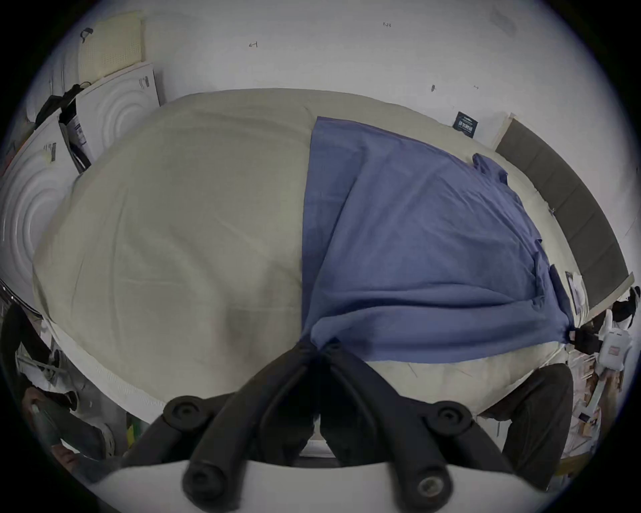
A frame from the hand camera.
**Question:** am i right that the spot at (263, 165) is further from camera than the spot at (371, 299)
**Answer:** Yes.

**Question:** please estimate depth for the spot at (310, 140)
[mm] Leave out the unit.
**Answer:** 288

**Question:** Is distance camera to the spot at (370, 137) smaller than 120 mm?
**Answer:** No.

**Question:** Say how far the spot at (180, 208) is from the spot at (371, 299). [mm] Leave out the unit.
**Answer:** 238

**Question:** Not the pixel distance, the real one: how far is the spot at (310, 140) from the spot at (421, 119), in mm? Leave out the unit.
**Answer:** 712

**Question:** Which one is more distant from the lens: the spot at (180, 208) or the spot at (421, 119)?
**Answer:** spot at (421, 119)

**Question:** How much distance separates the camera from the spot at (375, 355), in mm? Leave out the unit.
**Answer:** 152

